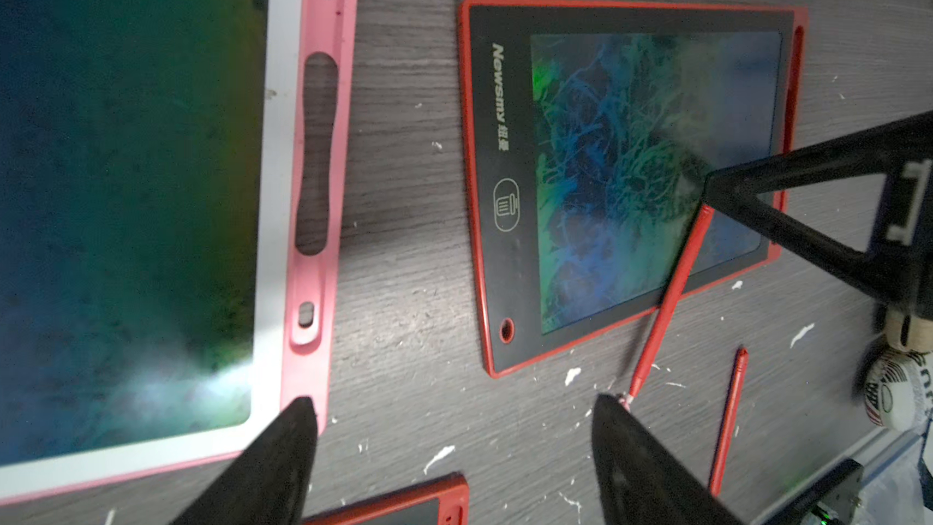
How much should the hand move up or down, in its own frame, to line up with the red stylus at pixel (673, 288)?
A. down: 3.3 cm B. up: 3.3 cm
A. down: 3.3 cm
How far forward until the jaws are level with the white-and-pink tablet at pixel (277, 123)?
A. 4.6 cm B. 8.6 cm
A. 4.6 cm
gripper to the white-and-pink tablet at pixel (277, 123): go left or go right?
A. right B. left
B. left
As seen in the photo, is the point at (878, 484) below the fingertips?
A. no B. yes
B. yes
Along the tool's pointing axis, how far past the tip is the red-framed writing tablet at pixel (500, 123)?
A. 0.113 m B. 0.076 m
B. 0.076 m
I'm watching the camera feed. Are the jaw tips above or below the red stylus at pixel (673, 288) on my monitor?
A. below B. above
A. below
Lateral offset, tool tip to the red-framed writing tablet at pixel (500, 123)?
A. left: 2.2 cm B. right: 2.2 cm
B. right: 2.2 cm
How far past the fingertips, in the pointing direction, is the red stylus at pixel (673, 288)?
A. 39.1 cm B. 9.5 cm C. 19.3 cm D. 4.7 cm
B. 9.5 cm
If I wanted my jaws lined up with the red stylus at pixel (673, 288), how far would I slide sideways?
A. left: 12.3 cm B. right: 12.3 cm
B. right: 12.3 cm
